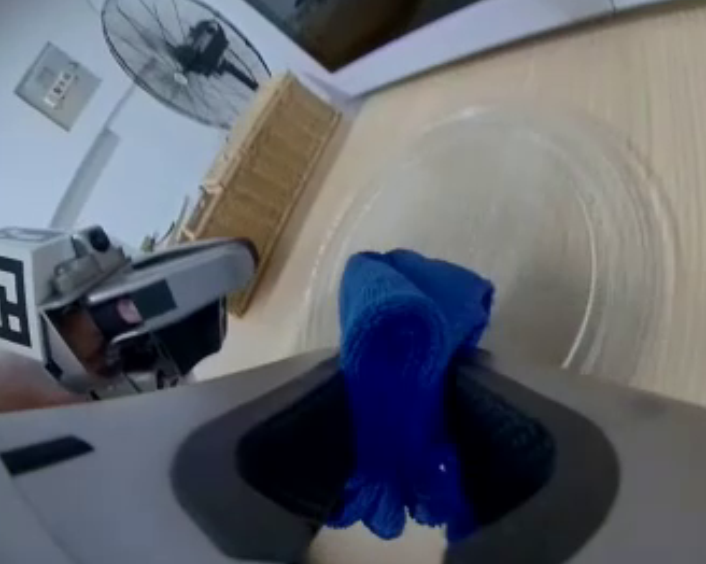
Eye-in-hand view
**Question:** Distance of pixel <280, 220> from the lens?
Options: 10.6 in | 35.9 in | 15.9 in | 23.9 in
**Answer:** 15.9 in

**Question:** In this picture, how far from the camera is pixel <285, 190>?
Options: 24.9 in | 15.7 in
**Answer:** 15.7 in

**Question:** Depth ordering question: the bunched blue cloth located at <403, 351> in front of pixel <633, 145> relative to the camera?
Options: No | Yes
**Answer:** Yes

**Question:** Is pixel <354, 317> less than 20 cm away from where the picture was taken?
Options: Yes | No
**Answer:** Yes

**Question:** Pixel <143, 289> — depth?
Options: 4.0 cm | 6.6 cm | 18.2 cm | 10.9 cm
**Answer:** 18.2 cm

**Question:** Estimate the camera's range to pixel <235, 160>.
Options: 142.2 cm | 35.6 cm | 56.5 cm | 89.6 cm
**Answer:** 35.6 cm

